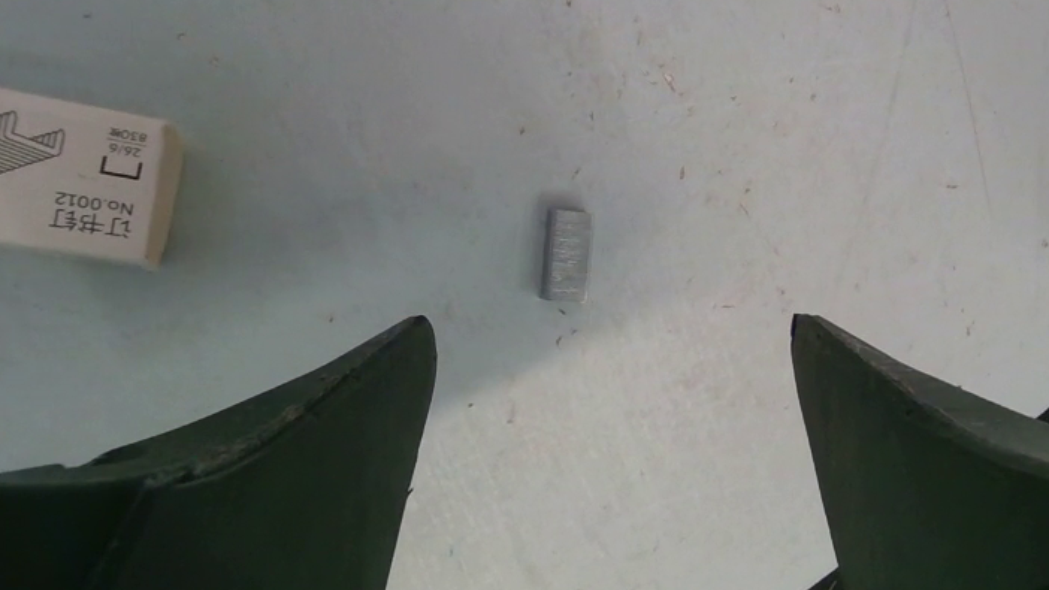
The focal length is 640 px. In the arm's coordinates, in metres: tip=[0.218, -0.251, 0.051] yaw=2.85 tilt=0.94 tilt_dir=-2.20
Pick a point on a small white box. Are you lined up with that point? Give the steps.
Small white box: pixel (81, 162)
Spot straight below the gripper: (552, 313)
Error right in the image ≈ -0.105 m
Error up in the image ≈ 0.038 m
Image right, in the arm's axes = (cos(yaw), sin(yaw)) = (cos(2.85), sin(2.85)) = (-0.958, 0.287)
Image up, in the arm's axes = (-sin(yaw), cos(yaw)) = (-0.287, -0.958)
Move = error right × image right + error up × image up = -0.105 × (-0.958, 0.287) + 0.038 × (-0.287, -0.958) = (0.090, -0.067) m
Target = tip + move = (0.218, -0.251) + (0.090, -0.067) = (0.308, -0.318) m
Length of the move = √(0.090² + (-0.067)²) = 0.112 m
Lined up (within 0.02 m)? 0.112 ≥ 0.02, so no
